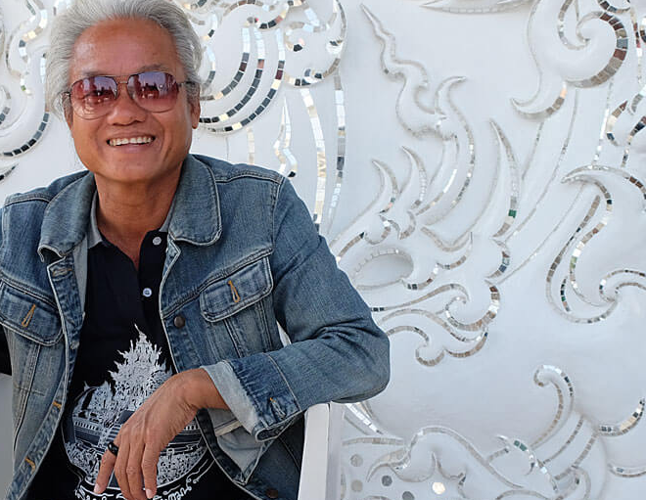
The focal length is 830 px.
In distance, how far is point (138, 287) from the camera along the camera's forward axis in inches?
56.0

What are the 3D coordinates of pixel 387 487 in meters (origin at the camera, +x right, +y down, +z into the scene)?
(0.15, 0.56, 1.95)

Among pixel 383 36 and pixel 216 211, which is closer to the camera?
pixel 216 211

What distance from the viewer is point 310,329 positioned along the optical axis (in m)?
1.36

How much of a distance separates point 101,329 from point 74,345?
5cm

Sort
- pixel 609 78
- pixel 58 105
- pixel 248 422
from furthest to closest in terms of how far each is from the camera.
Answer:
pixel 609 78 > pixel 58 105 > pixel 248 422

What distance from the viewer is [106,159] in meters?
1.39

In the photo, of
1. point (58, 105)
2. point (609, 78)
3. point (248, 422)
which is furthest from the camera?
point (609, 78)

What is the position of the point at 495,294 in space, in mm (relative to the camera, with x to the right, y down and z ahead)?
(387, 100, 1904)

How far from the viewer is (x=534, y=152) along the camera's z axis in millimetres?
1888

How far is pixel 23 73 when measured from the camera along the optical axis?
6.83 feet

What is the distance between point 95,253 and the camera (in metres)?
1.45

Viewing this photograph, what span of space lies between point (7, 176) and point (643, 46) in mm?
1550

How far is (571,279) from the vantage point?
188cm

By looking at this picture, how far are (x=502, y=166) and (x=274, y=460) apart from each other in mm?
877

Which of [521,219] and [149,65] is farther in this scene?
[521,219]

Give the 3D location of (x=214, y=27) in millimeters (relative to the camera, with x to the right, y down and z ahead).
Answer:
(-257, -526, 1962)

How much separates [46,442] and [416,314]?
90 centimetres

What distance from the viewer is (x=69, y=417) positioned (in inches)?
55.8

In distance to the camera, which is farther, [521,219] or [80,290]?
[521,219]

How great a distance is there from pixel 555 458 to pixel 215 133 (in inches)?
42.8

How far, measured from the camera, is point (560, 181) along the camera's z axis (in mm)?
1879

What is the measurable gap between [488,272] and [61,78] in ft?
3.35
